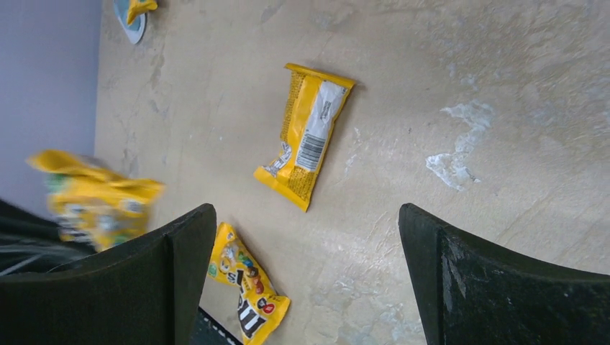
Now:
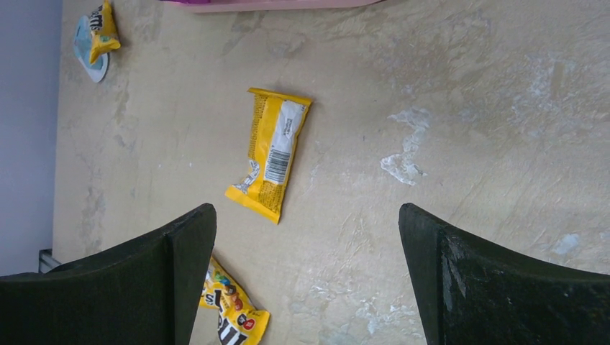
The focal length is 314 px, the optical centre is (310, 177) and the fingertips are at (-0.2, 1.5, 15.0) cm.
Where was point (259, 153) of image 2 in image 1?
[292, 136]
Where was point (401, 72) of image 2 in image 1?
[464, 58]
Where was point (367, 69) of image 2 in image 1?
[422, 51]
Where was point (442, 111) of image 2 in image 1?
[509, 109]
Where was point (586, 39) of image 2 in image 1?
out of view
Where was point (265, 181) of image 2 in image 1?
[296, 166]
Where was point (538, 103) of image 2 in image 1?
out of view
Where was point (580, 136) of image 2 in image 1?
out of view
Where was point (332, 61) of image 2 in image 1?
[382, 38]
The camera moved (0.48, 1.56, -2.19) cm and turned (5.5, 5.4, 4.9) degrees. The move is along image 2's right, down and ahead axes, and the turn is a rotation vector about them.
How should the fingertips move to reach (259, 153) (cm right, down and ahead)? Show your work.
In image 1: (292, 136)
Lens distortion: small
Corrected for the turn = (292, 136) rotated by (-5.5, -5.4, -4.9) degrees = (260, 169)
Shift in y = 169 - 153 = 16 px
Pixels from centre = 169 - 177 = -8 px
Depth = (focal length * move down - pixels from centre * move ahead) / shift = (314 * 1.56 - (-8) * (-2.19)) / 16 = (489.84 - 17.52) / 16 = 472.32 / 16 = 29.5 cm
Right of the camera = (x - centre x) * depth / focal length = (259 - 310) * 29.5 / 314 = -4.8 cm
Down from the camera = (y - centre y) * depth / focal length = (153 - 177) * 29.5 / 314 = -2.3 cm
From the fingertips = (right, down, depth) - fingertips = (-4.8, -2.3, 29.5) - (-0.2, 1.5, 15.0) = (-4.6, -3.8, 14.5) cm
If I closed now, would that point be between the fingertips? no
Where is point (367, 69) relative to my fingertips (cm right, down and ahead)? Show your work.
In image 1: (422, 51)
Lens distortion: small
Corrected for the turn = (422, 51) rotated by (-5.5, -5.4, -4.9) degrees = (377, 80)
Shift in y = 80 - 69 = 11 px
Pixels from centre = 80 - 177 = -97 px
Depth = (focal length * move down - pixels from centre * move ahead) / shift = (314 * 1.56 - (-97) * (-2.19)) / 11 = (489.84 - 212.43) / 11 = 277.41 / 11 = 25.2 cm
Right of the camera = (x - centre x) * depth / focal length = (367 - 310) * 25.2 / 314 = 4.6 cm
Down from the camera = (y - centre y) * depth / focal length = (69 - 177) * 25.2 / 314 = -8.7 cm
From the fingertips = (right, down, depth) - fingertips = (4.6, -8.7, 25.2) - (-0.2, 1.5, 15.0) = (4.8, -10.2, 10.2) cm
If I closed now, would that point be between the fingertips? no
